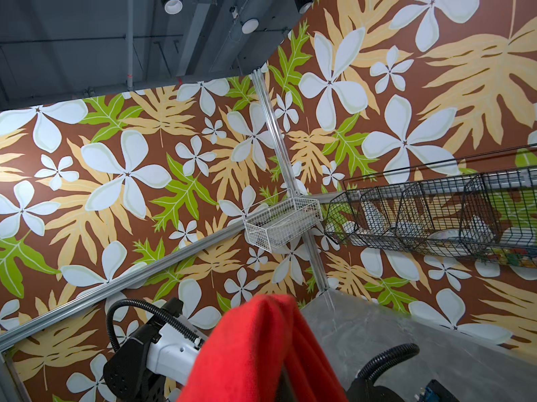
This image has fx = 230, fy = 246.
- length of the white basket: 30.4 centimeters
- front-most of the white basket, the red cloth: the red cloth
